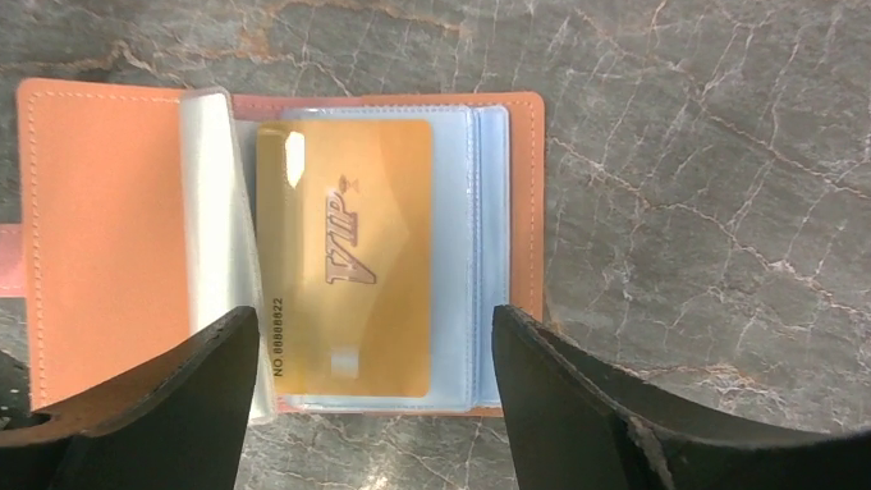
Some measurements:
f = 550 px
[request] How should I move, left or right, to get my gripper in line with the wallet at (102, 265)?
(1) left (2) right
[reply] 1
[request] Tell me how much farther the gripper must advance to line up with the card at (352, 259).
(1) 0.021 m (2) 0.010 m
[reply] 1
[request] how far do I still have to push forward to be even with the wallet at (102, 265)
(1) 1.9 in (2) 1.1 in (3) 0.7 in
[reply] 3
